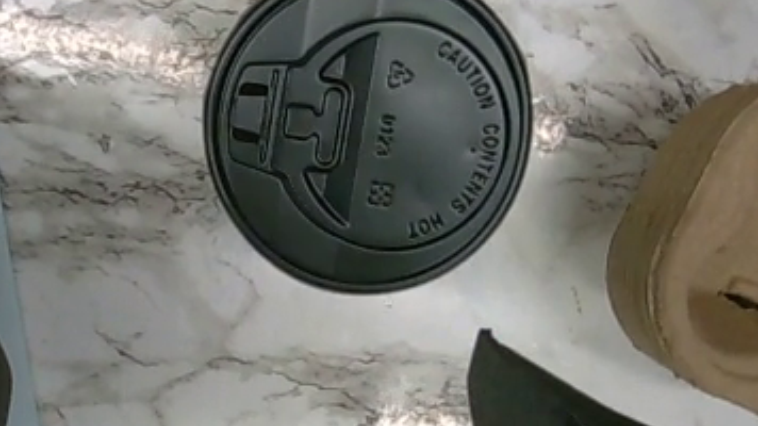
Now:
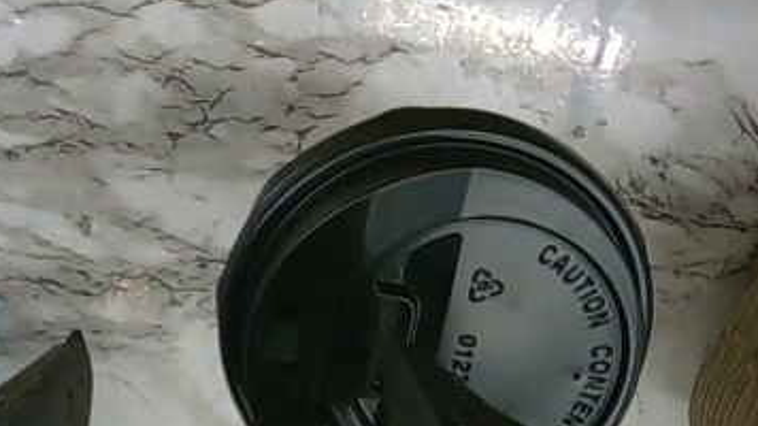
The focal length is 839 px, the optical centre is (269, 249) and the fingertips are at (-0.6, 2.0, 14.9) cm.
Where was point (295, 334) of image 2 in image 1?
[258, 110]
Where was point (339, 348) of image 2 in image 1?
[292, 125]
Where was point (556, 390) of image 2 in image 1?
[458, 161]
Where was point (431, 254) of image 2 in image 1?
[358, 51]
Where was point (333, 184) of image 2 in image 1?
out of view
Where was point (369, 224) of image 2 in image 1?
[308, 20]
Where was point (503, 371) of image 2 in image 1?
[416, 144]
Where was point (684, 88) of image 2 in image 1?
[595, 27]
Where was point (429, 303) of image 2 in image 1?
[359, 90]
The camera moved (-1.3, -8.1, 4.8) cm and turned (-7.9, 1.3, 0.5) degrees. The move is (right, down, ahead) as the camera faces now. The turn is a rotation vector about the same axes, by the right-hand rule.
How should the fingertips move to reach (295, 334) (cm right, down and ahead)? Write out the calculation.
Match in image 1: (258, 110)
Lens distortion: small
With the camera's turn undone = (258, 110) rotated by (7.9, -1.3, -0.5) degrees = (236, -12)
Parallax in y = -12 - 334 = -346 px
Pixels from centre = -12 - 249 = -261 px
Depth = (focal length * move down - pixels from centre * move ahead) / parallax = (839 * (-8.1) - (-261) * 4.8) / (-346) = (-6795.9 - (-1252.8)) / (-346) = -5543.1 / (-346) = 16.0 cm
Right of the camera = (x - centre x) * depth / focal length = (295 - 269) * 16.0 / 839 = 0.5 cm
Down from the camera = (y - centre y) * depth / focal length = (334 - 249) * 16.0 / 839 = 1.6 cm
From the fingertips = (right, down, depth) - fingertips = (0.5, 1.6, 16.0) - (-0.6, 2.0, 14.9) = (1.1, -0.4, 1.1) cm
Would the fingertips close on that exact spot? maybe
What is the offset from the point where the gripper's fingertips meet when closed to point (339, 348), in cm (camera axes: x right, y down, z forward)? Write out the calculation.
Match in image 1: (292, 125)
Lens distortion: small
With the camera's turn undone = (292, 125) rotated by (7.9, -1.3, -0.5) degrees = (272, 3)
Parallax in y = 3 - 348 = -345 px
Pixels from centre = 3 - 249 = -246 px
Depth = (focal length * move down - pixels from centre * move ahead) / parallax = (839 * (-8.1) - (-246) * 4.8) / (-345) = (-6795.9 - (-1180.8)) / (-345) = -5615.1 / (-345) = 16.3 cm
Right of the camera = (x - centre x) * depth / focal length = (339 - 269) * 16.3 / 839 = 1.4 cm
Down from the camera = (y - centre y) * depth / focal length = (348 - 249) * 16.3 / 839 = 1.9 cm
From the fingertips = (right, down, depth) - fingertips = (1.4, 1.9, 16.3) - (-0.6, 2.0, 14.9) = (2.0, -0.1, 1.4) cm
Would the fingertips close on that exact spot? maybe
